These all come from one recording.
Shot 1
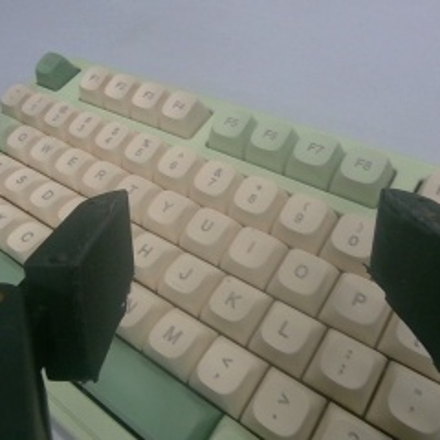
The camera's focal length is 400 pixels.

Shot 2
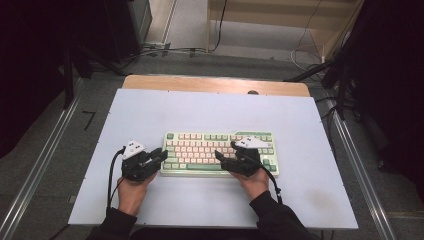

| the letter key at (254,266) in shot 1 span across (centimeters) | 1.7 |
